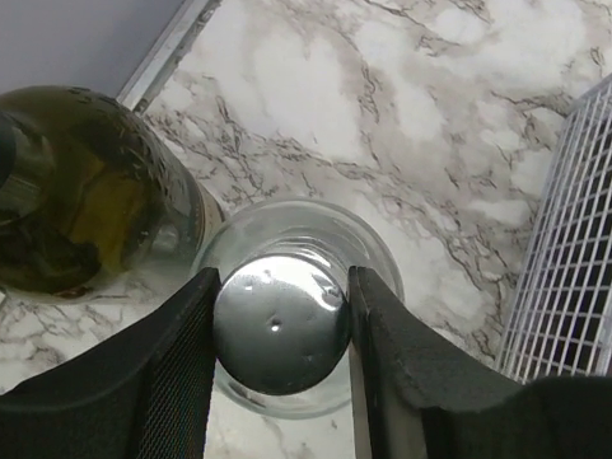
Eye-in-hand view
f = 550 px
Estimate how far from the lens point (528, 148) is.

From where the picture was taken, point (528, 148) is about 371 mm away.

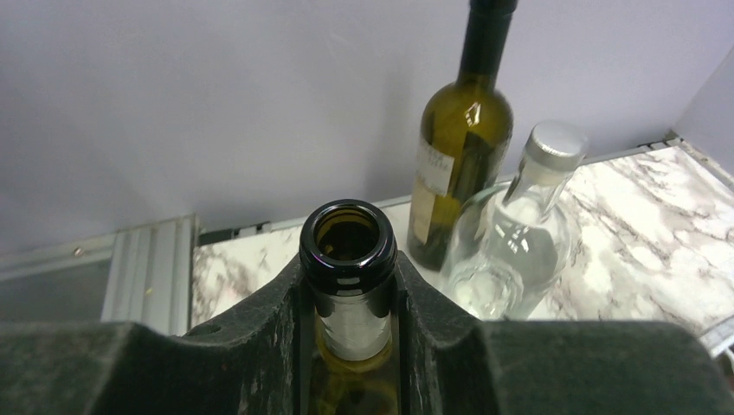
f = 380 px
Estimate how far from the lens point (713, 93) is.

From where the picture was taken, point (713, 93) is about 537 mm away.

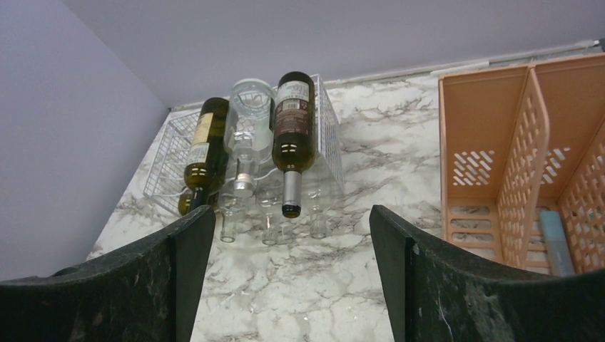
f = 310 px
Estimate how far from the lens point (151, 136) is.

From where the picture was taken, point (151, 136) is about 1017 mm away.

